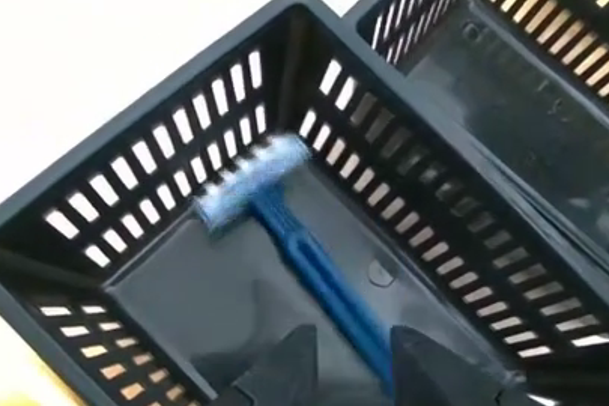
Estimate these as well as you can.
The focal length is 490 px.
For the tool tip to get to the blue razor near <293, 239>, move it 16 mm to the left, 7 mm up and 61 mm forward.
